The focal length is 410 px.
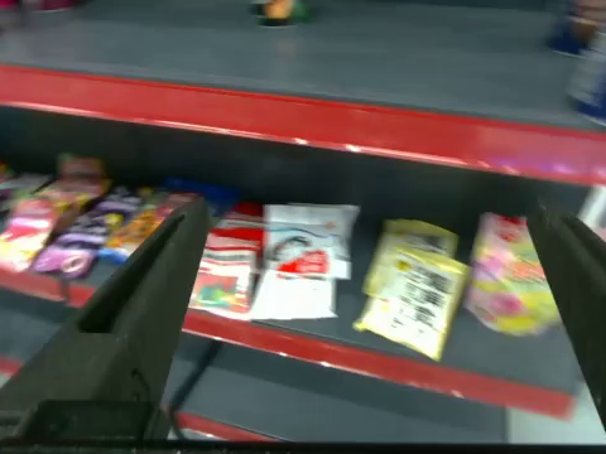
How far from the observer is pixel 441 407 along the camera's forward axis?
976mm

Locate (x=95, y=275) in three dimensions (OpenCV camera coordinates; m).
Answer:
(-0.381, 0.091, 0.804)

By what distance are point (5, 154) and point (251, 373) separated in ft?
2.724

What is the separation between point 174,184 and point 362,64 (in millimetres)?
610

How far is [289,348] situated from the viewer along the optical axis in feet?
2.284

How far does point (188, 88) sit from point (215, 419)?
2.830 feet

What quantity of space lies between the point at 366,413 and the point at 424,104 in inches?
33.38

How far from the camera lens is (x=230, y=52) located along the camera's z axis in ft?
1.563

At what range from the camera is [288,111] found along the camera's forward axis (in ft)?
1.237

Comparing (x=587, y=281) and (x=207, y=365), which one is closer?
(x=587, y=281)

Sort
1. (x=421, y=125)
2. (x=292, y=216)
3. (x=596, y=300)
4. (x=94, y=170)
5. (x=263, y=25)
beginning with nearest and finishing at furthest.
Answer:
(x=596, y=300), (x=421, y=125), (x=263, y=25), (x=292, y=216), (x=94, y=170)

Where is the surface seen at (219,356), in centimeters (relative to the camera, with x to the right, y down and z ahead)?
(-21.7, 34.3, 111.9)

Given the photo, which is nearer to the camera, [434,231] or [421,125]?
[421,125]

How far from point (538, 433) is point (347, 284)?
0.721m

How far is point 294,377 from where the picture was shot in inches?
41.79

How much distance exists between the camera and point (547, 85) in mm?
367

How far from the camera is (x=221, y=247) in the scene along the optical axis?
0.774 metres

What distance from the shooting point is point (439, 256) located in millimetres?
746

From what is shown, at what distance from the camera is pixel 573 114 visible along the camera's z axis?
0.325m

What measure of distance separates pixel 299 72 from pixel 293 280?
0.395m

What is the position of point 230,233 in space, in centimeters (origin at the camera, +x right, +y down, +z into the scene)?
(-13.2, 1.4, 79.3)

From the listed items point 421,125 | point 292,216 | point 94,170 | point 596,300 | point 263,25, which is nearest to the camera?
point 596,300

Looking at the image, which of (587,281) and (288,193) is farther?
(288,193)
